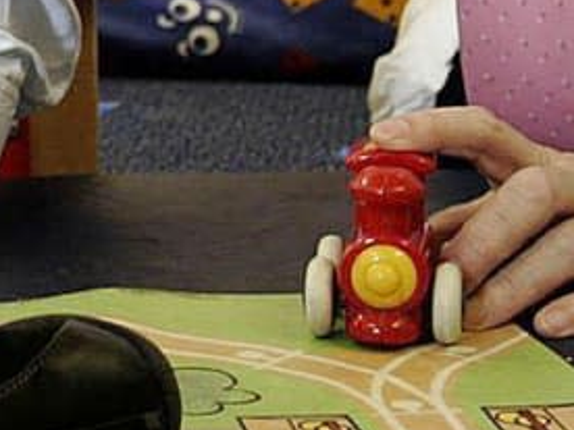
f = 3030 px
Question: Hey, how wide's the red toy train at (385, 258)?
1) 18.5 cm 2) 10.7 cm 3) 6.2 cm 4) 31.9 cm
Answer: 3) 6.2 cm

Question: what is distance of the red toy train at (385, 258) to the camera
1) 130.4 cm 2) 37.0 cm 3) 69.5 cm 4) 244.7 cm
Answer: 1) 130.4 cm

